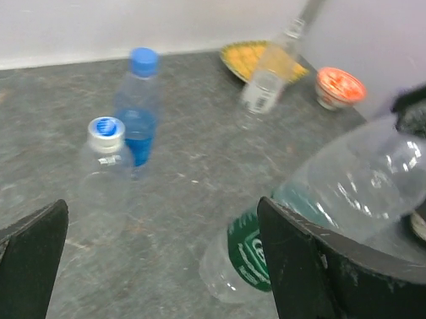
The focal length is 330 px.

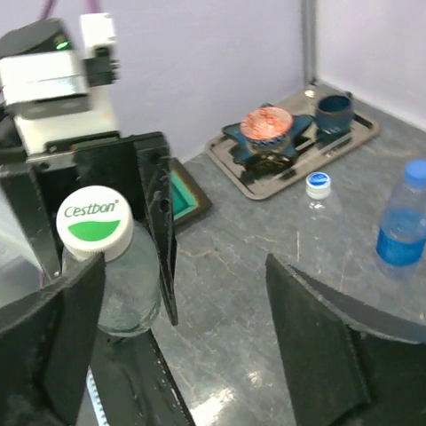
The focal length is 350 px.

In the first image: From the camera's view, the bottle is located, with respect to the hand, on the left.
